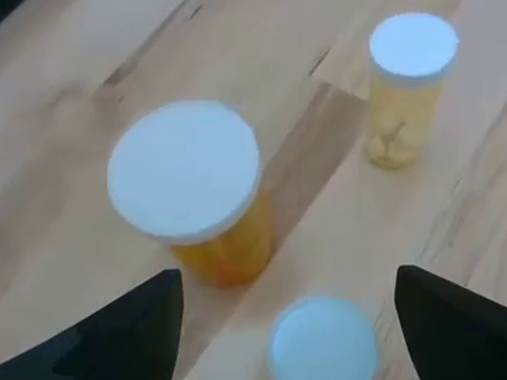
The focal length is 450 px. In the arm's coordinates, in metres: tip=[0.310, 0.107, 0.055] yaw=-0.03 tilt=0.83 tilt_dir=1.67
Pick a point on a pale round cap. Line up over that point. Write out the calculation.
Pale round cap: at (322, 352)
Spot straight below the gripper: (288, 294)
Gap right in the picture ≈ 0.007 m
Gap up in the picture ≈ -0.015 m
Picture right, in the arm's axes = (cos(yaw), sin(yaw)) = (cos(-0.03), sin(-0.03)) = (1.000, -0.030)
Picture up, in the arm's axes = (-sin(yaw), cos(yaw)) = (0.030, 1.000)
Move = gap right × picture right + gap up × picture up = 0.007 × (1.000, -0.030) + (-0.015) × (0.030, 1.000) = (0.007, -0.015) m
Goal = tip + move = (0.310, 0.107) + (0.007, -0.015) = (0.317, 0.092) m
Length of the move = √(0.007² + (-0.015)²) = 0.017 m
Lined up before moving (within 0.02 m)? 0.017 < 0.02, so yes
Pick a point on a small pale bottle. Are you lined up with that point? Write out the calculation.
Small pale bottle: at (412, 67)
Spot straight below the gripper: (288, 294)
Gap right in the picture ≈ 0.041 m
Gap up in the picture ≈ 0.068 m
Picture right, in the arm's axes = (cos(yaw), sin(yaw)) = (cos(-0.03), sin(-0.03)) = (1.000, -0.030)
Picture up, in the arm's axes = (-sin(yaw), cos(yaw)) = (0.030, 1.000)
Move = gap right × picture right + gap up × picture up = 0.041 × (1.000, -0.030) + 0.068 × (0.030, 1.000) = (0.043, 0.067) m
Goal = tip + move = (0.310, 0.107) + (0.043, 0.067) = (0.353, 0.174) m
Length of the move = √(0.043² + 0.067²) = 0.080 m
Lined up (within 0.02 m)? 0.080 ≥ 0.02, so no
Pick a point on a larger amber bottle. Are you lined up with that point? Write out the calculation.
Larger amber bottle: at (185, 183)
Spot straight below the gripper: (288, 294)
Gap right in the picture ≈ -0.027 m
Gap up in the picture ≈ 0.032 m
Picture right, in the arm's axes = (cos(yaw), sin(yaw)) = (cos(-0.03), sin(-0.03)) = (1.000, -0.030)
Picture up, in the arm's axes = (-sin(yaw), cos(yaw)) = (0.030, 1.000)
Move = gap right × picture right + gap up × picture up = -0.027 × (1.000, -0.030) + 0.032 × (0.030, 1.000) = (-0.026, 0.033) m
Goal = tip + move = (0.310, 0.107) + (-0.026, 0.033) = (0.284, 0.140) m
Length of the move = √((-0.026)² + 0.033²) = 0.042 m
Lined up (within 0.02 m)? 0.042 ≥ 0.02, so no
